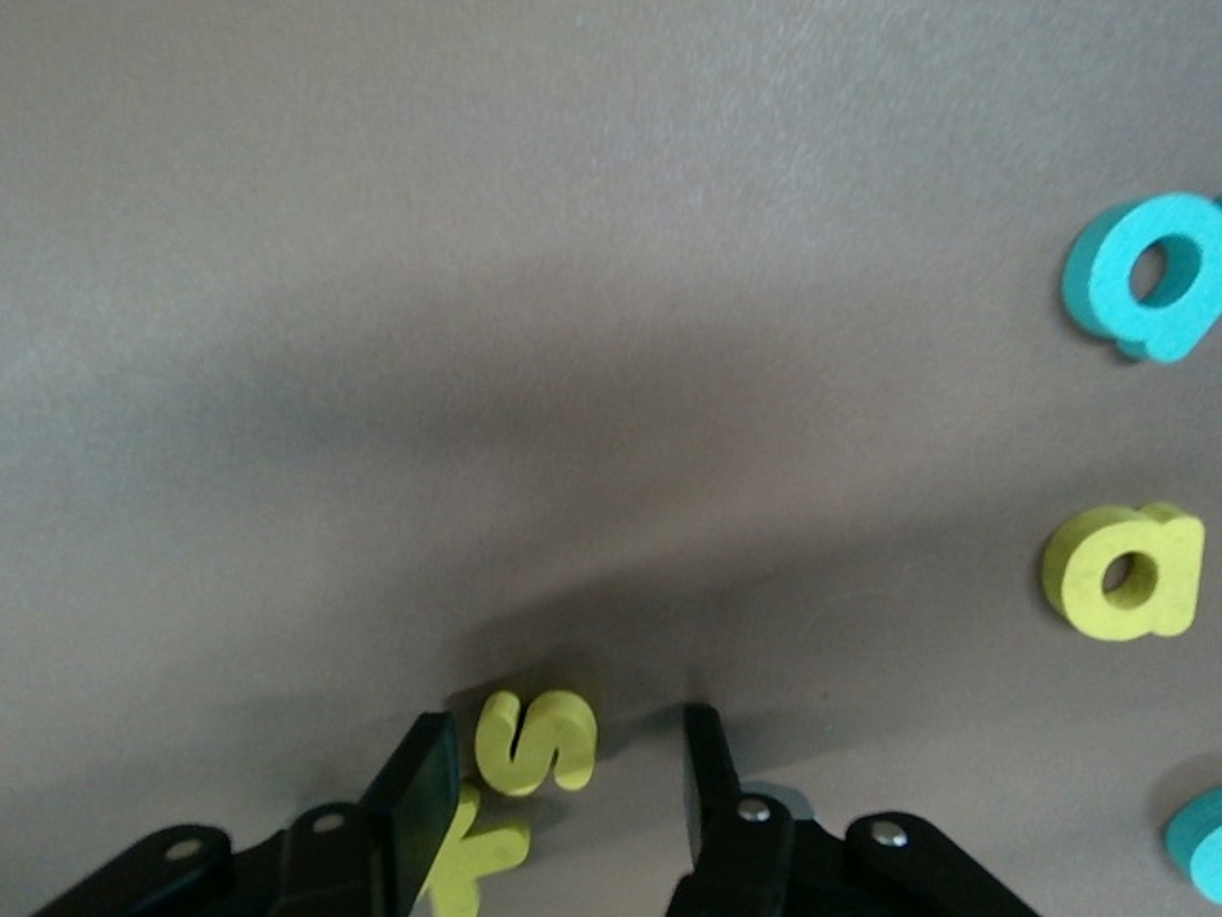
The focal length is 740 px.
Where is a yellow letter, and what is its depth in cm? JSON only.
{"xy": [1159, 535], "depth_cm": 13.4}
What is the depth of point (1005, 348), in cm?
13.1
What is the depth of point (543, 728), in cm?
14.8
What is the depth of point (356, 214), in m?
0.127
